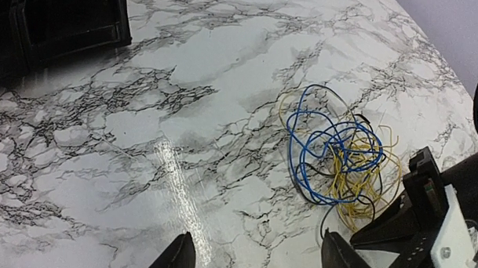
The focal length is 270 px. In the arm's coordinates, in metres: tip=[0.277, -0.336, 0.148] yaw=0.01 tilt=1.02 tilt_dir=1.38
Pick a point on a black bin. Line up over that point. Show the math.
Black bin: pixel (72, 8)
Where the gripper would land: (212, 252)
Offset right in the picture ≈ -0.226 m
Offset up in the picture ≈ 0.275 m
Picture right, in the arm's axes = (cos(yaw), sin(yaw)) = (cos(0.01), sin(0.01)) = (1.000, 0.010)
Picture up, in the arm's axes = (-sin(yaw), cos(yaw)) = (-0.010, 1.000)
Move = offset right × picture right + offset up × picture up = -0.226 × (1.000, 0.010) + 0.275 × (-0.010, 1.000) = (-0.229, 0.273) m
Goal = tip + move = (0.277, -0.336) + (-0.229, 0.273) = (0.048, -0.063) m
Distance to move = √((-0.229)² + 0.273²) = 0.356 m
Lined up before the move (within 0.02 m)? 0.356 ≥ 0.02, so no
